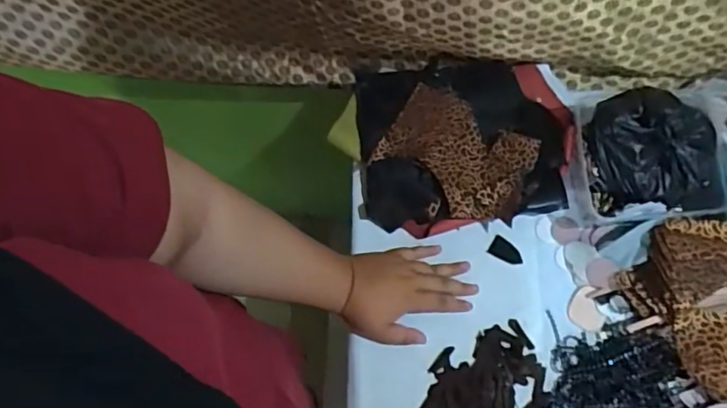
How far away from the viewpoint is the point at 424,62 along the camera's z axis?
0.780m

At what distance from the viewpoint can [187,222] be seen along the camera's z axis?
17.71 inches

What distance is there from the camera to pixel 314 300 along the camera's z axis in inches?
22.56

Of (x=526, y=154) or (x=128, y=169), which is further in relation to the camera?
(x=526, y=154)

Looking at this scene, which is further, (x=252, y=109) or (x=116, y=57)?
(x=252, y=109)

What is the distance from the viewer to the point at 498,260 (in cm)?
66.6

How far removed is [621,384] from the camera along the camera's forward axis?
0.584 metres

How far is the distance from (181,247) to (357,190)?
0.956 feet

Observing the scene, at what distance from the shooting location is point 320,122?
96.6cm

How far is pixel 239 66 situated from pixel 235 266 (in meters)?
0.422

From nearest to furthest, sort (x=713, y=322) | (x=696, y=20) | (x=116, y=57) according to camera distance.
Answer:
(x=713, y=322)
(x=696, y=20)
(x=116, y=57)

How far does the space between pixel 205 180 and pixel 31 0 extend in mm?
465

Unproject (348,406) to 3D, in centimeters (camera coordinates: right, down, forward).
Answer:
(-1.8, 23.1, 61.4)

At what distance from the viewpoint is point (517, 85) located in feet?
2.449

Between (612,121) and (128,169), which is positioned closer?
(128,169)

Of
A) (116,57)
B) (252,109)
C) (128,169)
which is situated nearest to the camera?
(128,169)

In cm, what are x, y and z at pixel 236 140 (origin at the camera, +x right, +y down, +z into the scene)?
(-23.8, -12.0, 100.8)

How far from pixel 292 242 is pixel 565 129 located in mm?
380

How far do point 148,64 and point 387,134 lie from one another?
0.380m

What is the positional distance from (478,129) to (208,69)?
16.27 inches

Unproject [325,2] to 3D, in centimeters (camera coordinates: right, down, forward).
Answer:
(-4.5, -23.7, 63.3)

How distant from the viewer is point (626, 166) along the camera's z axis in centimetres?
61.1

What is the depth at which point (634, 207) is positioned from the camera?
606 millimetres
